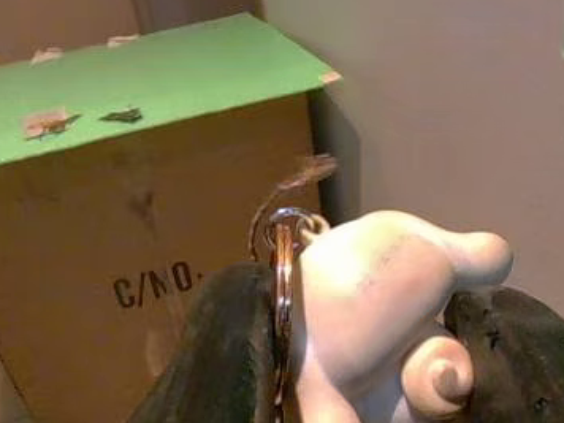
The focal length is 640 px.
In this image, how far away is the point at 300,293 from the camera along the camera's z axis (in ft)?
0.302

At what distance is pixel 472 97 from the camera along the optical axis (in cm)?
53.1

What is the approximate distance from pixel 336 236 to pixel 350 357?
0.019 meters

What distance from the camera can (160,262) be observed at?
0.859 m

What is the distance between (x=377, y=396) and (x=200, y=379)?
34 millimetres

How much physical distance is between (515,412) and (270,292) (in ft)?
0.119

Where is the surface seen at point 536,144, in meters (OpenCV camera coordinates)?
(0.187, -0.049, 0.467)

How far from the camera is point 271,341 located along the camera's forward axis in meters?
0.084

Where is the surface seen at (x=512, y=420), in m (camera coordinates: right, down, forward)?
(0.028, 0.025, 0.074)

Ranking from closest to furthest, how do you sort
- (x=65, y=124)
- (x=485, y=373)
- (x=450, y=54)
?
(x=485, y=373) < (x=450, y=54) < (x=65, y=124)

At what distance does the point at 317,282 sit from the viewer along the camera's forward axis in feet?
0.301

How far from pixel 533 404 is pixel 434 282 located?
2.7 centimetres

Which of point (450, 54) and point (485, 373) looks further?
point (450, 54)

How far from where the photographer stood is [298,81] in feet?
2.487

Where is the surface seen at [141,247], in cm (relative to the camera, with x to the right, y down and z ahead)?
(-18.1, 4.9, 84.5)

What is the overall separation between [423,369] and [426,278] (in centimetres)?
1.3

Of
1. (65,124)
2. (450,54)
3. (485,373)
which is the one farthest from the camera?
(65,124)

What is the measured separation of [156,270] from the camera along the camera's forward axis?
86.3 cm

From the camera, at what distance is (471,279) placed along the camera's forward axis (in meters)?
0.099

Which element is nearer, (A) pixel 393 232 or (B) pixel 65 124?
(A) pixel 393 232

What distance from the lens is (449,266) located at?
0.096 m

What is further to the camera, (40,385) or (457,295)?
(40,385)

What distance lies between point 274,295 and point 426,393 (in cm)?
2.5
